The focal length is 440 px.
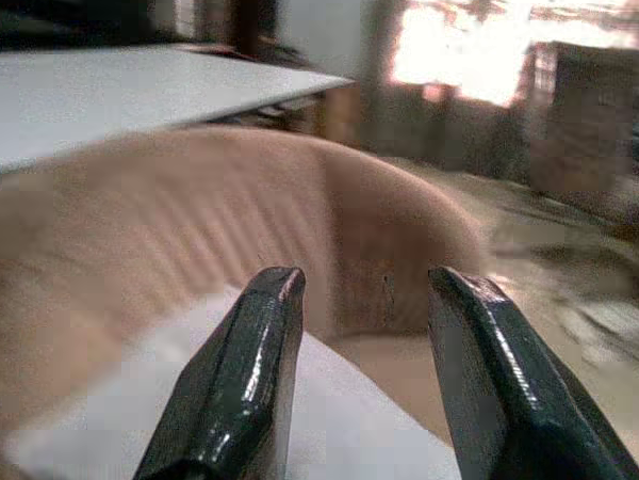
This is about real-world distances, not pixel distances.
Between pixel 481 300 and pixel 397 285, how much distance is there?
23.55 inches

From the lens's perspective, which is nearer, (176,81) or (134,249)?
(134,249)

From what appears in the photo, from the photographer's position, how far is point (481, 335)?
0.071 m

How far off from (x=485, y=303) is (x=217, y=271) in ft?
1.315

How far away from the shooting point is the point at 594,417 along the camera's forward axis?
61 mm

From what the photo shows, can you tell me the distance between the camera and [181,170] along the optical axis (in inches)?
18.25

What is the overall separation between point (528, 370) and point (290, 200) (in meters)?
0.515

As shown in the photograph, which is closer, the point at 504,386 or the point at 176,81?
the point at 504,386

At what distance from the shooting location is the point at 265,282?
8.7 centimetres

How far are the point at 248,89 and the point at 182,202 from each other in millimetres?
505

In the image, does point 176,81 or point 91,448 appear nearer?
point 91,448

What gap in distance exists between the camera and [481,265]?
0.667 metres

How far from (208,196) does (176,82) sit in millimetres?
508

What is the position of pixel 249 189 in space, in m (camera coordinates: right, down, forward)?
(-0.083, -0.061, 0.524)

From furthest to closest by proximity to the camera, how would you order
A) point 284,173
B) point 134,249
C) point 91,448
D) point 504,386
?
point 284,173, point 134,249, point 91,448, point 504,386

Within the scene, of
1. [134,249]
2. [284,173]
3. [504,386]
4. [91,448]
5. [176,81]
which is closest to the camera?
[504,386]

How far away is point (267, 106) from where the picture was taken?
2.710ft

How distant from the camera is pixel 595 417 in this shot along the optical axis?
0.202 ft

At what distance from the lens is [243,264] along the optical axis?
0.488 m

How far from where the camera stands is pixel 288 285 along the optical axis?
3.42 inches

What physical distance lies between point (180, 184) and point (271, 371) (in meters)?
0.419

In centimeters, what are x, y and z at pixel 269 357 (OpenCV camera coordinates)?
(-0.8, 1.8, 6.7)

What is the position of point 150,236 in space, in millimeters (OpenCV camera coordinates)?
(-154, -3, 401)
